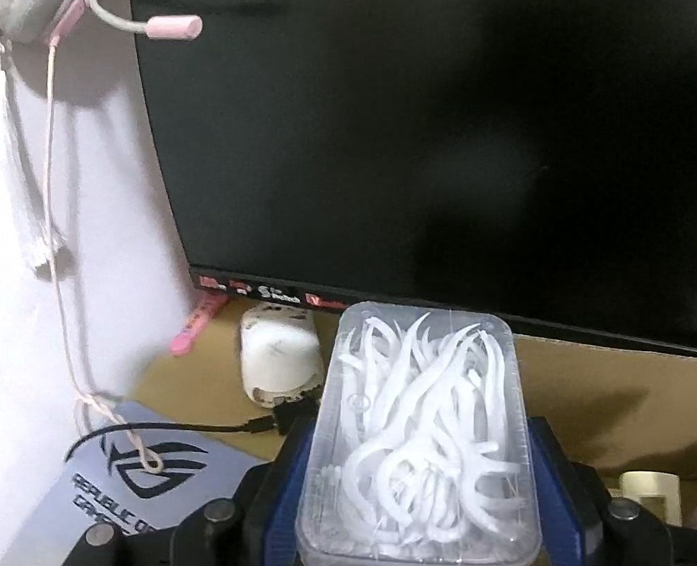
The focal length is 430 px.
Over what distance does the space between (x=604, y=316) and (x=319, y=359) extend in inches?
7.88

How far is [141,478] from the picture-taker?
242 mm

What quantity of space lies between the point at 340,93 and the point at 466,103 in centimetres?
5.0

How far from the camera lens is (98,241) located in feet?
1.017

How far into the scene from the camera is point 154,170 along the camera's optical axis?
0.354 m

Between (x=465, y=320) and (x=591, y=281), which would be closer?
(x=465, y=320)

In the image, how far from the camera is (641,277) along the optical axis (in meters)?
0.155

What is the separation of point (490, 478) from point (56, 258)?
323 mm

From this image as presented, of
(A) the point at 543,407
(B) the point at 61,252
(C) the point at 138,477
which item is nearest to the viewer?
(A) the point at 543,407

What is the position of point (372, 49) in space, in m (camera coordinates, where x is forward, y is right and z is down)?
(0.146, 0.006, -0.088)

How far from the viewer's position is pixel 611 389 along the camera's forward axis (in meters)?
0.174

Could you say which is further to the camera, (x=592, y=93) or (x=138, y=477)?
(x=138, y=477)

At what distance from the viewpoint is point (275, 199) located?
0.676 feet

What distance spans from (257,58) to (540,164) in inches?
4.91

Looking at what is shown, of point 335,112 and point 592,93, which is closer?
point 592,93

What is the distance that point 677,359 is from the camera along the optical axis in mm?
154

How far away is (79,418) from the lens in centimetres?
29.0

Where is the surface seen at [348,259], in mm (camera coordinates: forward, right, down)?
(212, 0, -11)

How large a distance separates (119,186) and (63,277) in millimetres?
89

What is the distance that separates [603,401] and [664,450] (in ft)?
0.210

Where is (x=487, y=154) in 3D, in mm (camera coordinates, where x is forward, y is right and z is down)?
(154, 52, -51)

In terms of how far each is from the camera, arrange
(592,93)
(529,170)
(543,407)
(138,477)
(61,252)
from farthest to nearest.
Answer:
(61,252) → (138,477) → (543,407) → (529,170) → (592,93)

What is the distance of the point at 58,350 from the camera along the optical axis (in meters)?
0.278
